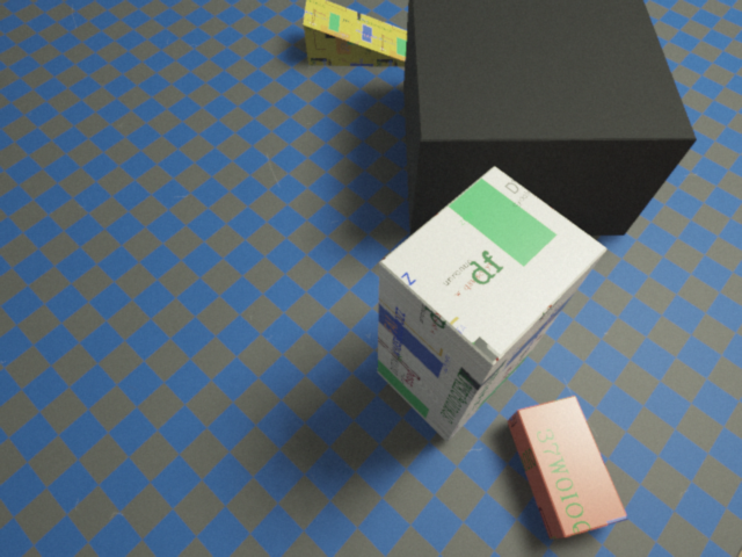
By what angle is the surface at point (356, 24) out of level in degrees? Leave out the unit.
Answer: 22
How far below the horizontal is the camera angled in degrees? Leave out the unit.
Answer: 62
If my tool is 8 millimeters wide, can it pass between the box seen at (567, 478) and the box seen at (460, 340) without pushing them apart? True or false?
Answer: true
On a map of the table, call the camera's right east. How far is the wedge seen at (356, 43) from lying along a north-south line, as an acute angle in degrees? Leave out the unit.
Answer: 88
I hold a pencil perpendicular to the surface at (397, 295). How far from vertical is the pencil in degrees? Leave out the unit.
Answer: 90
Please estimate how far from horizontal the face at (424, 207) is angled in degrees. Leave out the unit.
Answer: 90
